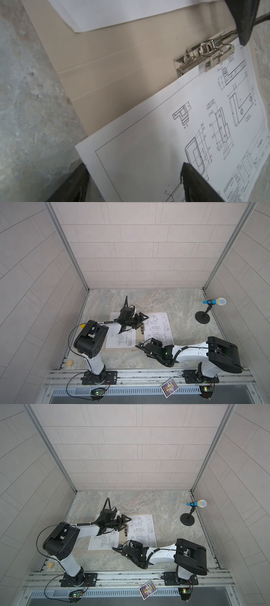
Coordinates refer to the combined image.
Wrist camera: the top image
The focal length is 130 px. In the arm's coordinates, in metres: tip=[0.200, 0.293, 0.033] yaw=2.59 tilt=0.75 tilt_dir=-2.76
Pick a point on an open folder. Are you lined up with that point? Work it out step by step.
Open folder: pixel (115, 70)
Where the gripper would land if lowered vertically: (122, 159)
Error right in the picture ≈ -0.008 m
Error up in the picture ≈ 0.069 m
Picture right, in the arm's axes = (cos(yaw), sin(yaw)) = (cos(2.59), sin(2.59)) = (-0.852, 0.524)
Picture up, in the arm's axes = (-sin(yaw), cos(yaw)) = (-0.524, -0.852)
Move = error right × picture right + error up × picture up = -0.008 × (-0.852, 0.524) + 0.069 × (-0.524, -0.852) = (-0.029, -0.063) m
New position = tip + move = (0.200, 0.293) + (-0.029, -0.063) = (0.171, 0.230) m
Distance to move = √((-0.029)² + (-0.063)²) = 0.069 m
Lined up (within 0.02 m)? 0.069 ≥ 0.02, so no
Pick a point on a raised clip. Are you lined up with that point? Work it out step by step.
Raised clip: pixel (206, 53)
Where the gripper would land if lowered vertically: (122, 159)
Error right in the picture ≈ 0.107 m
Error up in the picture ≈ 0.102 m
Picture right, in the arm's axes = (cos(yaw), sin(yaw)) = (cos(2.59), sin(2.59)) = (-0.852, 0.524)
Picture up, in the arm's axes = (-sin(yaw), cos(yaw)) = (-0.524, -0.852)
Move = error right × picture right + error up × picture up = 0.107 × (-0.852, 0.524) + 0.102 × (-0.524, -0.852) = (-0.145, -0.031) m
New position = tip + move = (0.200, 0.293) + (-0.145, -0.031) = (0.055, 0.262) m
Distance to move = √((-0.145)² + (-0.031)²) = 0.148 m
Lined up (within 0.02 m)? 0.148 ≥ 0.02, so no
